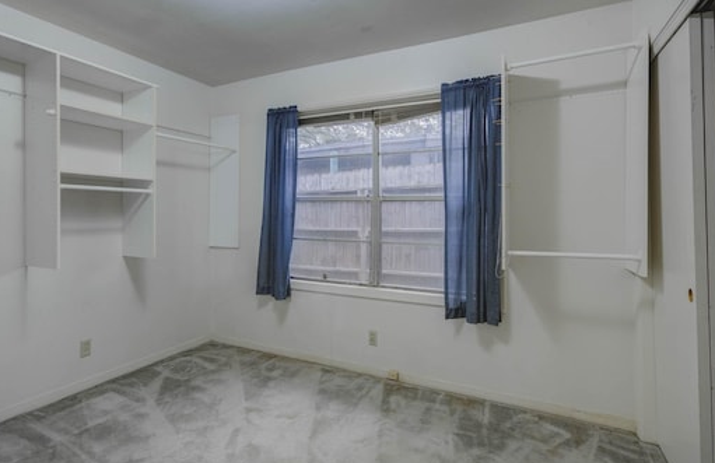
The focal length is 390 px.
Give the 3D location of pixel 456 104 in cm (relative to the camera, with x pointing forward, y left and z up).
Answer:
(263, -66, 87)

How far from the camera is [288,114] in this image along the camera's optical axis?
321 cm

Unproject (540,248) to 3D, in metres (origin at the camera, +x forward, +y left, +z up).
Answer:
(2.58, -1.16, -0.10)

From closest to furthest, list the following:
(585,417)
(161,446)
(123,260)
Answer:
(161,446), (585,417), (123,260)

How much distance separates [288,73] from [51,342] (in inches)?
107

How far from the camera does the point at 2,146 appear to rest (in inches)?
85.2

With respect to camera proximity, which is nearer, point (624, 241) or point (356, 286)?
point (624, 241)

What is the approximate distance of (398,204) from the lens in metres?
3.01

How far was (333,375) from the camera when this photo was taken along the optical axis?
3060 mm

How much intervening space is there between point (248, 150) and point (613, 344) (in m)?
3.09

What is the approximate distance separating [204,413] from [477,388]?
181 centimetres

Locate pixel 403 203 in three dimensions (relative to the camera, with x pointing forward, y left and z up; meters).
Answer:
(2.99, -0.34, 0.22)

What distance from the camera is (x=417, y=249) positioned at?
297cm

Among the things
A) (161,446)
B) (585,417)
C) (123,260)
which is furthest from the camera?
(123,260)

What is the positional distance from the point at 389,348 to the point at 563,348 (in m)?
1.15

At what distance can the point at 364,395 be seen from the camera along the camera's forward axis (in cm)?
275

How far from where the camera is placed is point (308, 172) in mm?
3356

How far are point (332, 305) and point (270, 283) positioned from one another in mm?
579

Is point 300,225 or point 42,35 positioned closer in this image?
point 42,35

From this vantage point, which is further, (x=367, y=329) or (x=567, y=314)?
(x=367, y=329)

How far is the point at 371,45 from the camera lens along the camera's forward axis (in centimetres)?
285

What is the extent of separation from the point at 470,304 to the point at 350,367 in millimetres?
1134

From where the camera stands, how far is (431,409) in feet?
8.48
